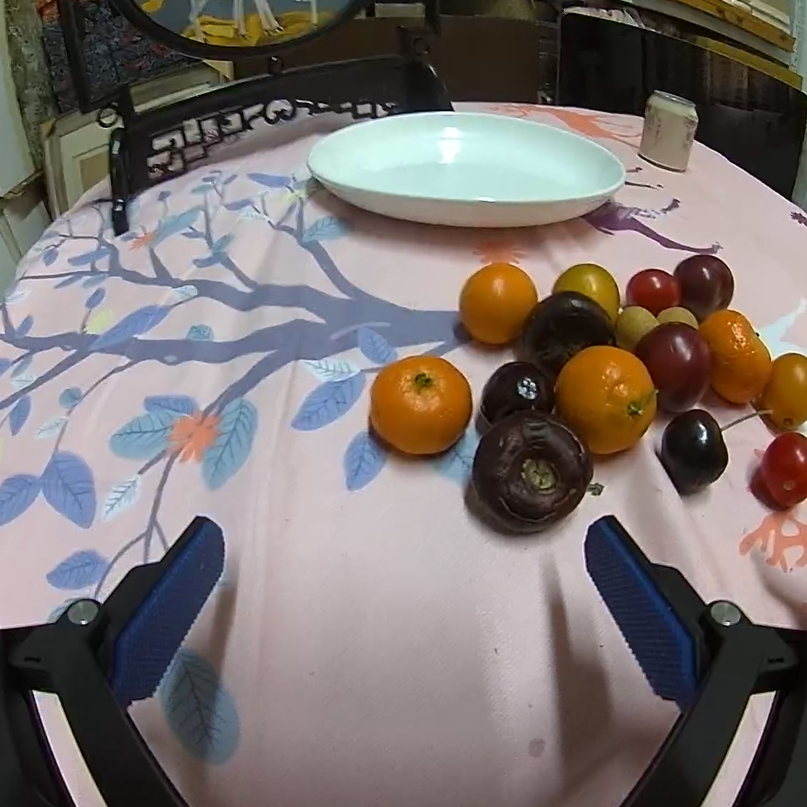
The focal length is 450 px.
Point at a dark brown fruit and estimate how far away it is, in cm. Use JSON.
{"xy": [533, 470], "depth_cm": 14.0}
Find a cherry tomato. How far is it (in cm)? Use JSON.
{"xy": [654, 290], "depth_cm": 20.7}
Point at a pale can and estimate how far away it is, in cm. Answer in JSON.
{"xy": [670, 117], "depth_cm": 36.7}
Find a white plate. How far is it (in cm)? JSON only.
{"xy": [452, 169], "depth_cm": 35.2}
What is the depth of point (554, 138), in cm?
36.8
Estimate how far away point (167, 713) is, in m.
0.100
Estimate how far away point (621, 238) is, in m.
0.284
